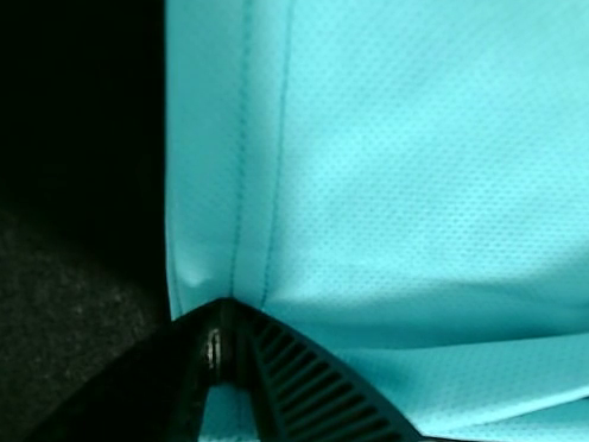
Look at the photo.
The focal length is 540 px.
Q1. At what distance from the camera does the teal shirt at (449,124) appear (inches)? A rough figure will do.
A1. 5

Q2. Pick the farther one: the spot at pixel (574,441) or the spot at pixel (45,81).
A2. spot at pixel (574,441)

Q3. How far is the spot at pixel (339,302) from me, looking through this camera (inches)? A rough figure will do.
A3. 6

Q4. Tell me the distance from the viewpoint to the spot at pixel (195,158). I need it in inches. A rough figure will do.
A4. 5

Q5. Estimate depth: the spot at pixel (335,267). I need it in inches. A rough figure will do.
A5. 6

